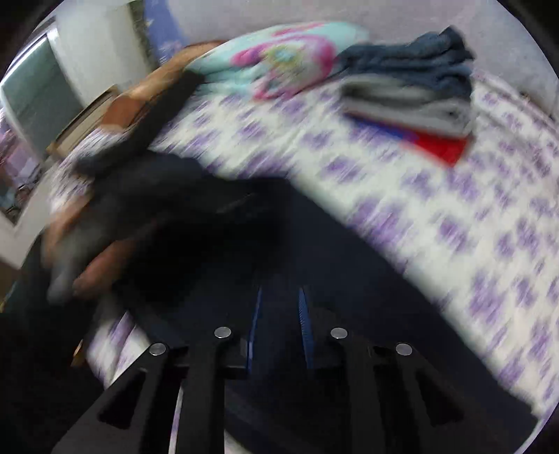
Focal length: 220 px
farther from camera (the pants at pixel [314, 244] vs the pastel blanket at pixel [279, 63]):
the pastel blanket
